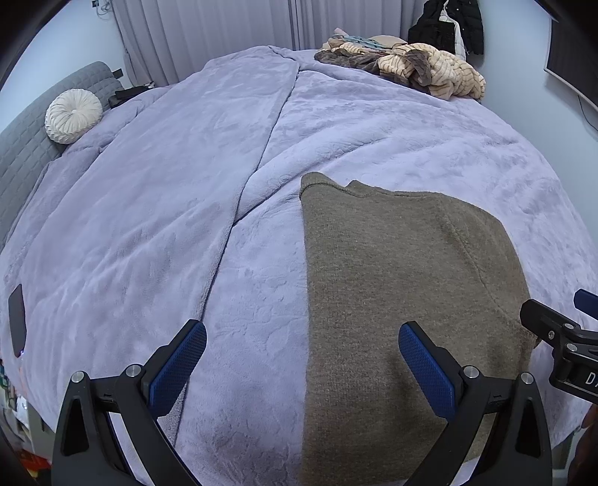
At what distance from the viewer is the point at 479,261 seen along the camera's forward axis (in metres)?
0.175

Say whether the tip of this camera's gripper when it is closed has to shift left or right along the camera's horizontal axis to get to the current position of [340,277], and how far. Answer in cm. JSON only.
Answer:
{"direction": "right", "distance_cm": 2.9}

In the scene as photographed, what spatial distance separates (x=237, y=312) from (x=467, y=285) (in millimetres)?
214

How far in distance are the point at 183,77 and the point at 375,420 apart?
2.213 metres

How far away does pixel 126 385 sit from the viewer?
52mm

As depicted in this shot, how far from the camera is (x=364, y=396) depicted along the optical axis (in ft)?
0.399

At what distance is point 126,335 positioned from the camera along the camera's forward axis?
0.188 metres

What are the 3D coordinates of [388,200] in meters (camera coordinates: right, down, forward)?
(0.097, -0.062, 0.241)

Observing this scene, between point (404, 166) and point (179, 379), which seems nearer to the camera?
point (179, 379)

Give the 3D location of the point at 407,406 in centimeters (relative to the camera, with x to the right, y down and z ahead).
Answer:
(6.9, 9.9, 11.5)

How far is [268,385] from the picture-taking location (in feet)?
0.548

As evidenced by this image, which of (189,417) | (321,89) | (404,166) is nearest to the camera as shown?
(189,417)

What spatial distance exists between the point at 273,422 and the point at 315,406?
5.0 cm

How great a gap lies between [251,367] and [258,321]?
0.043 m

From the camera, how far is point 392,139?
348 millimetres

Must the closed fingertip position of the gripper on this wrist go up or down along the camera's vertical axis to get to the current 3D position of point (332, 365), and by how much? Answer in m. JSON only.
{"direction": "down", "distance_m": 0.035}

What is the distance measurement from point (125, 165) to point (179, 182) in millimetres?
199

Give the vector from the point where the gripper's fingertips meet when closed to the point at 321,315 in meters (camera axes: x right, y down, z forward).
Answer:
(0.014, 0.006, 0.025)

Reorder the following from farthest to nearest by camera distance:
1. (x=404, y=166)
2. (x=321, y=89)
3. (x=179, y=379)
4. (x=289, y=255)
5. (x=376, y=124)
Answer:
(x=321, y=89) → (x=376, y=124) → (x=404, y=166) → (x=289, y=255) → (x=179, y=379)

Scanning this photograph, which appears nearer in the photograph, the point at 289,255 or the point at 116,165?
the point at 289,255

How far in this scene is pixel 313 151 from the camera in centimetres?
33.0

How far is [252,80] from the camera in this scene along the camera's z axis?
0.597 meters

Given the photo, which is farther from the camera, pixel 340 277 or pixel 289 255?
pixel 289 255

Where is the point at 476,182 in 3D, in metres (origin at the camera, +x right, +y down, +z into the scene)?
(0.294, -0.123, 0.291)

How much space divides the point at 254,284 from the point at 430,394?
18.5 centimetres

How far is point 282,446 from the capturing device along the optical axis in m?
0.133

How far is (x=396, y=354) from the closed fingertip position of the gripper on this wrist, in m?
0.071
